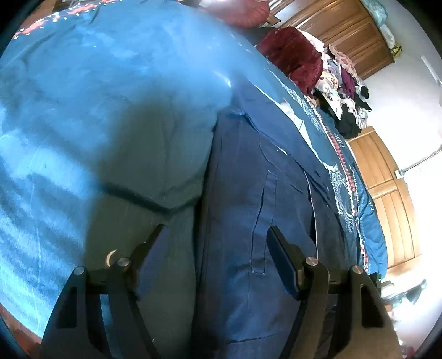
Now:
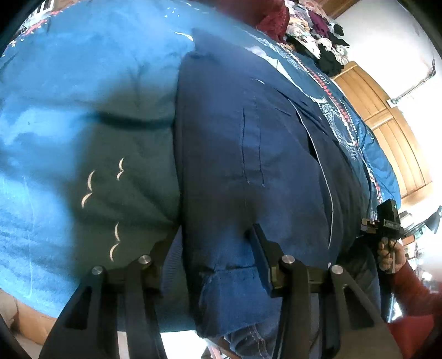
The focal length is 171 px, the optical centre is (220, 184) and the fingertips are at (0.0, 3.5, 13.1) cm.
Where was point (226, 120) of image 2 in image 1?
[247, 206]
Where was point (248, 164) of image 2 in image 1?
[255, 253]
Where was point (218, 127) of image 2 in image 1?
[238, 215]
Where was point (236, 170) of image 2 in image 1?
[244, 260]
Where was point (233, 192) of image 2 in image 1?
[240, 284]
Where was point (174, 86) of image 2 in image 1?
[205, 158]
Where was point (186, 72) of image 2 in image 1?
[220, 139]
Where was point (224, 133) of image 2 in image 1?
[243, 221]
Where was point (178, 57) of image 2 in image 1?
[214, 111]
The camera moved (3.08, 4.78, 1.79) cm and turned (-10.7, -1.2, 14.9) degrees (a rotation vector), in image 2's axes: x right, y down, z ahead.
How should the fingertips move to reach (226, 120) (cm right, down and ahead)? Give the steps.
Match in image 1: (247, 206)
Lens distortion: too large to triangulate
Estimated depth ≈ 17.9 cm
Right of the camera ≈ 0.7 cm
Down from the camera ≈ -7.1 cm
Offset = (right, down, depth) − fingertips = (0.7, -7.1, 17.9) − (0.0, 3.5, 13.1) = (0.7, -10.6, 4.8) cm
Would closing now pinch that exact spot? no
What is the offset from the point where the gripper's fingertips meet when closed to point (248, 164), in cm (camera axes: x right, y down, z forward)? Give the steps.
Match in image 1: (255, 253)
Lens distortion: too large to triangulate
Estimated depth ≈ 16.4 cm
Right of the camera = (x − centre x) × depth / focal length = (248 − 220) × 16.4 / 171 = 2.7 cm
Down from the camera = (y − centre y) × depth / focal length = (164 − 184) × 16.4 / 171 = -1.9 cm
Offset = (right, down, depth) − fingertips = (2.7, -1.9, 16.4) − (0.0, 3.5, 13.1) = (2.7, -5.4, 3.3) cm
Would closing now pinch that exact spot? no
